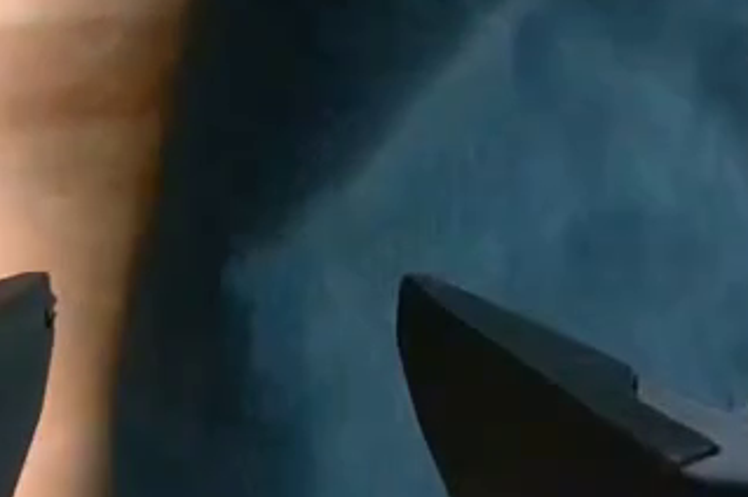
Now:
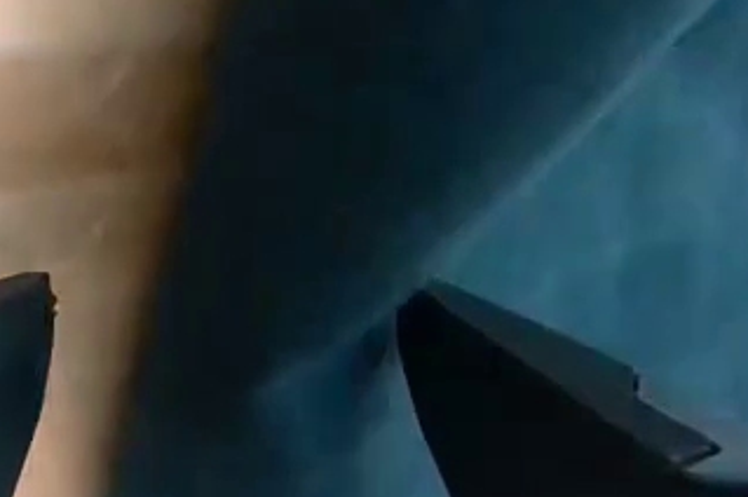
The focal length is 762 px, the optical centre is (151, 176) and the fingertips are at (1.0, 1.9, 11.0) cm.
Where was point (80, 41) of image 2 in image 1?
[81, 13]
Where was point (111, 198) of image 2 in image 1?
[108, 140]
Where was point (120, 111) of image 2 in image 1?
[115, 70]
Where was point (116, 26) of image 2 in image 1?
[111, 3]
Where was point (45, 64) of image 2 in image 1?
[50, 32]
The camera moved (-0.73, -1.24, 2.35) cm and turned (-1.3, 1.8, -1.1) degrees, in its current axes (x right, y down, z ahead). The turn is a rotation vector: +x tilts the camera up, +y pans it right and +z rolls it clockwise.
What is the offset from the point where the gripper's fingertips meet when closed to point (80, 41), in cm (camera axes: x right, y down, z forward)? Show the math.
In image 1: (81, 13)
Lens distortion: small
Corrected for the turn = (81, 13) rotated by (1.3, -1.8, 1.1) degrees = (60, -7)
Disparity in y = -7 - 41 = -48 px
Pixels from centre = -7 - 176 = -183 px
Depth = (focal length * move down - pixels from centre * move ahead) / disparity = (762 * (-1.24) - (-183) * 2.35) / (-48) = (-944.88 - (-430.05)) / (-48) = -514.83 / (-48) = 10.7 cm
Right of the camera = (x - centre x) * depth / focal length = (80 - 151) * 10.7 / 762 = -1.0 cm
Down from the camera = (y - centre y) * depth / focal length = (41 - 176) * 10.7 / 762 = -1.9 cm
From the fingertips = (right, down, depth) - fingertips = (-1.0, -1.9, 10.7) - (1.0, 1.9, 11.0) = (-2.0, -3.8, -0.3) cm
Between the fingers? no
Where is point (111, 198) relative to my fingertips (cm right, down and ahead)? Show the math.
In image 1: (108, 140)
Lens distortion: small
Corrected for the turn = (108, 140) rotated by (1.3, -1.8, 1.1) degrees = (85, 121)
Disparity in y = 121 - 198 = -77 px
Pixels from centre = 121 - 176 = -55 px
Depth = (focal length * move down - pixels from centre * move ahead) / disparity = (762 * (-1.24) - (-55) * 2.35) / (-77) = (-944.88 - (-129.25)) / (-77) = -815.63 / (-77) = 10.6 cm
Right of the camera = (x - centre x) * depth / focal length = (111 - 151) * 10.6 / 762 = -0.6 cm
Down from the camera = (y - centre y) * depth / focal length = (198 - 176) * 10.6 / 762 = 0.3 cm
From the fingertips = (right, down, depth) - fingertips = (-0.6, 0.3, 10.6) - (1.0, 1.9, 11.0) = (-1.6, -1.6, -0.4) cm
Between the fingers? maybe
